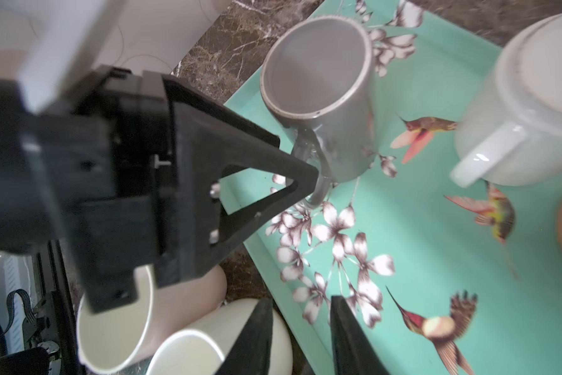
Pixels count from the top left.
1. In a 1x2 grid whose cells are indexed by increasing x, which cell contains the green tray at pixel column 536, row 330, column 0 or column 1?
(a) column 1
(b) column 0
a
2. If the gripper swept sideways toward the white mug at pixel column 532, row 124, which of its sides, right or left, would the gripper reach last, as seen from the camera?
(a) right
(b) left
a
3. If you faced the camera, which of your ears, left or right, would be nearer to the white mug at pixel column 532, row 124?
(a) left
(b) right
a
